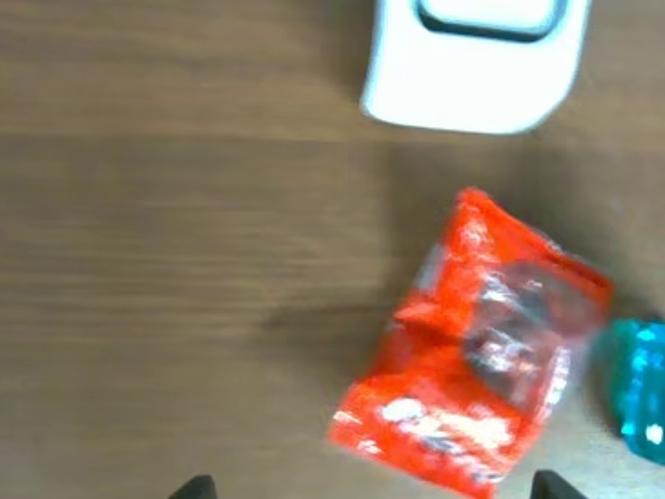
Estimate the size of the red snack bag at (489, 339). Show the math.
Actual span ≈ 13.4 cm
Opposite edges: (412, 474), (547, 239)
Span in the image = √((547 − 412)² + (474 − 239)²) = 271 px
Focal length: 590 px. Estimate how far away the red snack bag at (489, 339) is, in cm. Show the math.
Distance from the camera = focal length × actual span / span in the image = 590 × 13.4 / 271 = 29.2 cm
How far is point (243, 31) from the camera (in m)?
0.307
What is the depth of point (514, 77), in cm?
27.0
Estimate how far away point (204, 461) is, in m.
0.305
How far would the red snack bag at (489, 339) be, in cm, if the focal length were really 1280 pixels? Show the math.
Distance from the camera = focal length × actual span / span in the image = 1280 × 13.4 / 271 = 63.3 cm
